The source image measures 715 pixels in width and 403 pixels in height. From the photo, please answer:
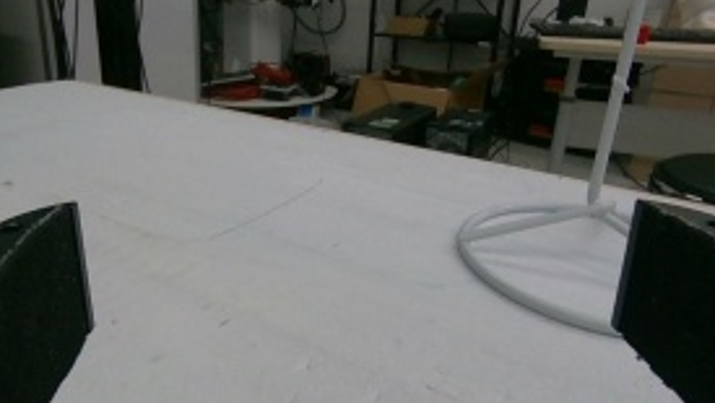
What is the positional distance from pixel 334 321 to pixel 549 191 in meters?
0.221

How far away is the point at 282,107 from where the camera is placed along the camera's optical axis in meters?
3.064

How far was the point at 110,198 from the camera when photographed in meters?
0.338

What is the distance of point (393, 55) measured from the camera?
3494 millimetres

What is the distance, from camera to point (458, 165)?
17.29 inches

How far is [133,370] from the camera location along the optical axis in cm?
19.6

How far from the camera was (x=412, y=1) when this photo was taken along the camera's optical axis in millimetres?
3397

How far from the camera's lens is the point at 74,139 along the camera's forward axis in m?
0.449

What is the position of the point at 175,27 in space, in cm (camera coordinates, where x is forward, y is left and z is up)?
(246.3, 82.1, 78.5)

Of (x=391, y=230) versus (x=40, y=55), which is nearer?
(x=391, y=230)

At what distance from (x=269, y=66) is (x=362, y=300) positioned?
3.028 meters

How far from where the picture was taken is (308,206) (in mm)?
347

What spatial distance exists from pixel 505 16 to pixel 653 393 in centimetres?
316.6

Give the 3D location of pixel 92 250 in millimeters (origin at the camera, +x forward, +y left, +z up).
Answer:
(276, 136, -25)

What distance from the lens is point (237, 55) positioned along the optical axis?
3245mm

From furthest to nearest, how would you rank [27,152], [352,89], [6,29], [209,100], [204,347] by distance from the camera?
[352,89], [209,100], [6,29], [27,152], [204,347]

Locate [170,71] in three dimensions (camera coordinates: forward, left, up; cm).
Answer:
(248.9, 85.4, 59.2)

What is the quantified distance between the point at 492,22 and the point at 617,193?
277.9 cm

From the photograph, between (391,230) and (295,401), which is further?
(391,230)

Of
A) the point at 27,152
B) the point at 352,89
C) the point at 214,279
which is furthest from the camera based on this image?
the point at 352,89

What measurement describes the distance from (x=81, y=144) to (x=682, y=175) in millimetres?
1021

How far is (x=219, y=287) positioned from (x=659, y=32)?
4.854 ft

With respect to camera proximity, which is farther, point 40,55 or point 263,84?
point 263,84
